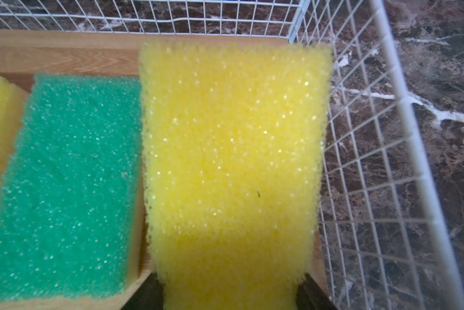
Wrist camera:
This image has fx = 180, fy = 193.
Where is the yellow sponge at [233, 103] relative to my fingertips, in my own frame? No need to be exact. Right: 0 cm; up: 8 cm; forward: 0 cm
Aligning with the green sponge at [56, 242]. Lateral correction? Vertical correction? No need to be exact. Left: 8 cm; up: 2 cm
